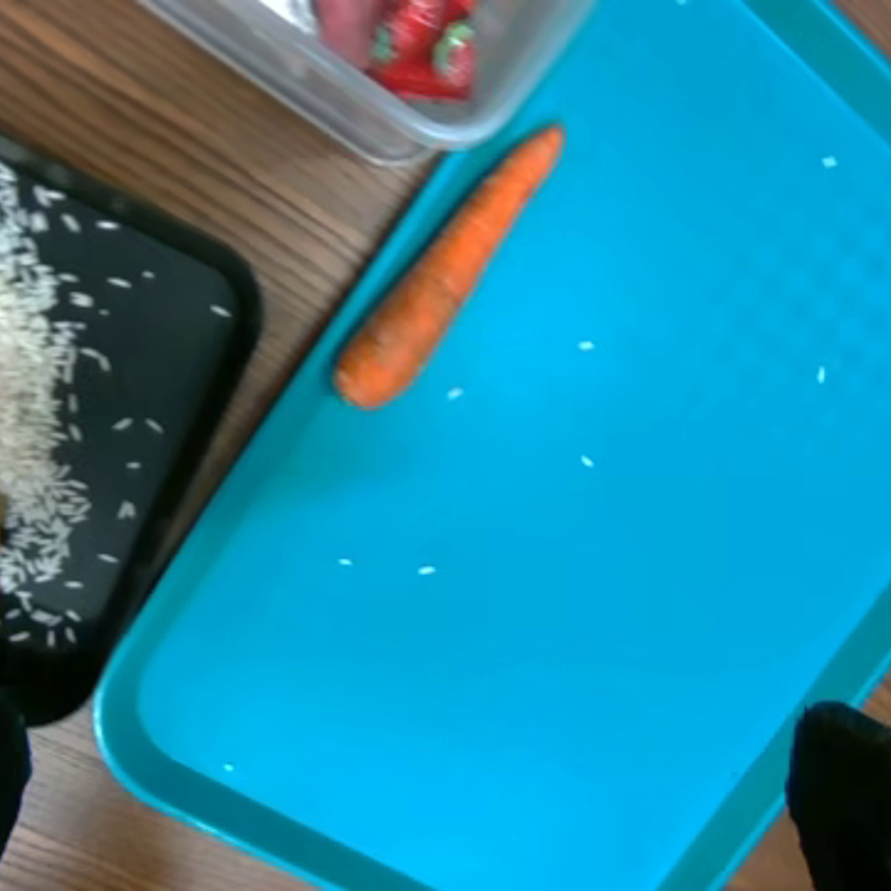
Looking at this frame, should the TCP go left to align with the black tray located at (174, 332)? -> yes
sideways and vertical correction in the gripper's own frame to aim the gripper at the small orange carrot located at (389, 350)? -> Go 0.7 cm left and 2.4 cm down.
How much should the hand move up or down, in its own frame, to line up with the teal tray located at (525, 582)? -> Go 13.3 cm down.
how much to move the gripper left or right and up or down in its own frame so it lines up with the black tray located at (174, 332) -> You'd move 8.9 cm left and 2.2 cm down.
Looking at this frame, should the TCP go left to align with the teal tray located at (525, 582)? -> no
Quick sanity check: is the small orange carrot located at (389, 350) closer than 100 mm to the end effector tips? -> no
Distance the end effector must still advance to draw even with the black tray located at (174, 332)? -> Roughly 21.9 cm.
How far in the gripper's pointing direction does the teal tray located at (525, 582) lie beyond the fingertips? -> About 21.5 cm along the axis.
